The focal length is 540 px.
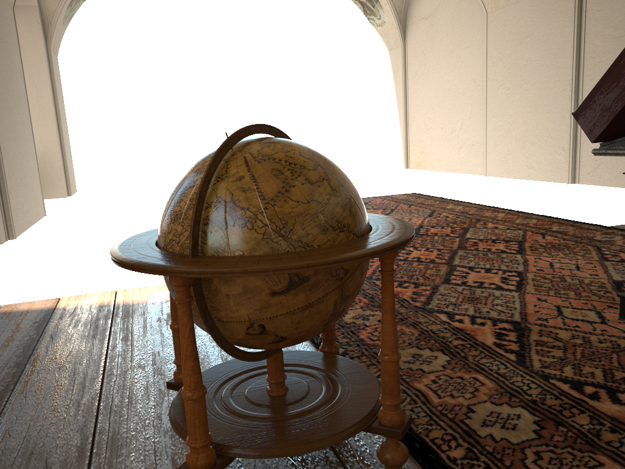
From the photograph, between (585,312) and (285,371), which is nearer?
(285,371)

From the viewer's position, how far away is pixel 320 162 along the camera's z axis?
2131mm

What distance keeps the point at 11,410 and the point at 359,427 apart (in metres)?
2.01

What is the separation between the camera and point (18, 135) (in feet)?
32.8

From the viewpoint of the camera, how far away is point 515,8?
13.0m

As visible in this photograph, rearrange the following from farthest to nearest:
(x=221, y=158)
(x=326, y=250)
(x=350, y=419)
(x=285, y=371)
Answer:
(x=285, y=371), (x=350, y=419), (x=221, y=158), (x=326, y=250)

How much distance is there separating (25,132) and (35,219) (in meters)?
1.73

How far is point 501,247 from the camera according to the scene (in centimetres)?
607

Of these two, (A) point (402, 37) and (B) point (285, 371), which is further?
(A) point (402, 37)

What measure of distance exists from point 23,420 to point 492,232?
5.70 meters

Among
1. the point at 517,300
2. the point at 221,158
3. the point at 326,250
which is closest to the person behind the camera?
the point at 326,250

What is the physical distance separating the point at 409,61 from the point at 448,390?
17200mm

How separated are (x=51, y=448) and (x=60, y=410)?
1.29ft

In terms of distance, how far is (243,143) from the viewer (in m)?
2.15

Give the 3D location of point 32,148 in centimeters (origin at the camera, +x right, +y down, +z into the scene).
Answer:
(-577, -199, 1115)

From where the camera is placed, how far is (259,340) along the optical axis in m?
2.11

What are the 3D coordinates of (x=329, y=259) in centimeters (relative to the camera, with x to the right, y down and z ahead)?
(6, 5, 178)

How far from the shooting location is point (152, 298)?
4.96 meters

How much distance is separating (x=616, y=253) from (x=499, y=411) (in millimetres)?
3692

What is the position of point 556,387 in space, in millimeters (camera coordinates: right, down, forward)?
(1271, 741, 2821)

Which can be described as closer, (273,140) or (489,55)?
(273,140)

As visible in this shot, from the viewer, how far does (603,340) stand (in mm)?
3378

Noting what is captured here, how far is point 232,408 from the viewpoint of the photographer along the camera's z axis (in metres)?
2.35
